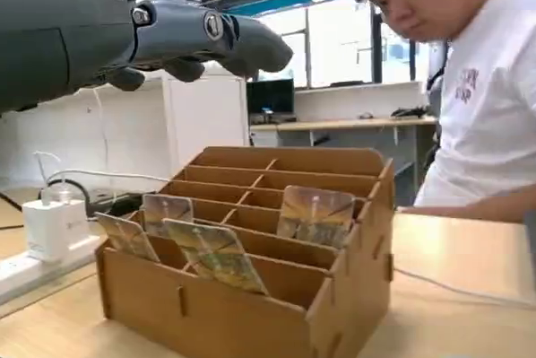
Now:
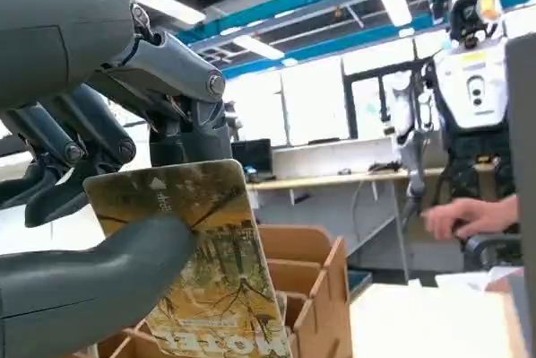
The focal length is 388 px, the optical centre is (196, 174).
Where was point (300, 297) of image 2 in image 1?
[359, 199]
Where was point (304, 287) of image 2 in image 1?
[361, 192]
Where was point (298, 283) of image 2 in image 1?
[354, 193]
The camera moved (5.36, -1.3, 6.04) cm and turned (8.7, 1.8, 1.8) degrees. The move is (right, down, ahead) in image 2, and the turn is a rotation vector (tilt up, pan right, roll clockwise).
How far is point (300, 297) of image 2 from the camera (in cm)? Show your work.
Match in image 1: (359, 199)
Lens distortion: small
Without the rotation = (359, 199) rotated by (-8.7, -1.8, -1.8) degrees = (350, 253)
Shift in x = 350 - 300 = 50 px
Pixels from centre = 350 - 196 = 154 px
Depth = (focal length · move right - pixels from centre · move ahead) / shift = (388 · 5.36 - 154 · 6.04) / 50 = (2079.68 - 930.16) / 50 = 1149.52 / 50 = 23.0 cm
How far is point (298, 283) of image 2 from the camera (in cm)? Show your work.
Match in image 1: (354, 193)
Lens distortion: small
Without the rotation = (354, 193) rotated by (-8.7, -1.8, -1.8) degrees = (344, 247)
Shift in x = 344 - 298 = 46 px
Pixels from centre = 344 - 196 = 148 px
Depth = (focal length · move right - pixels from centre · move ahead) / shift = (388 · 5.36 - 148 · 6.04) / 46 = (2079.68 - 893.92) / 46 = 1185.76 / 46 = 25.8 cm
